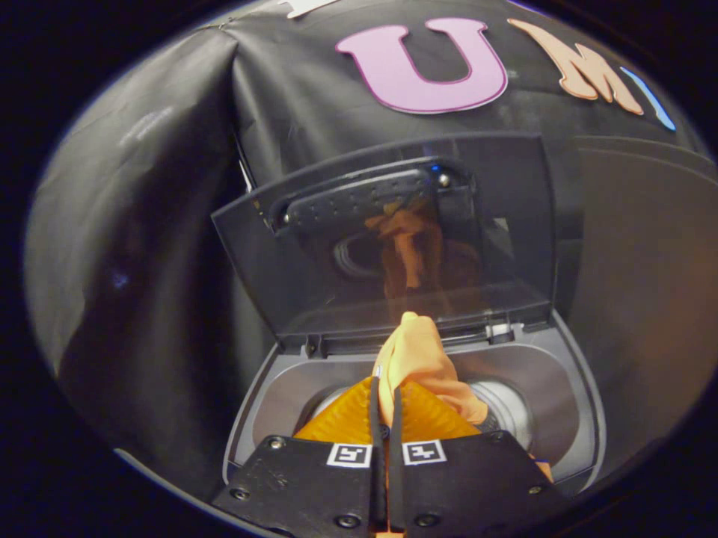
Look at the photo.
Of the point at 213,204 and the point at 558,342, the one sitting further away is the point at 213,204.
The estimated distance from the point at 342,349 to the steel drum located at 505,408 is 211 millimetres.
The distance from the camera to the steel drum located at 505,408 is 182 millimetres.
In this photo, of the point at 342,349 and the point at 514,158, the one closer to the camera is the point at 514,158.
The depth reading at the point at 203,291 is 329 millimetres.
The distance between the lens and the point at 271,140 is 351 millimetres.
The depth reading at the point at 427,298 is 246 millimetres.
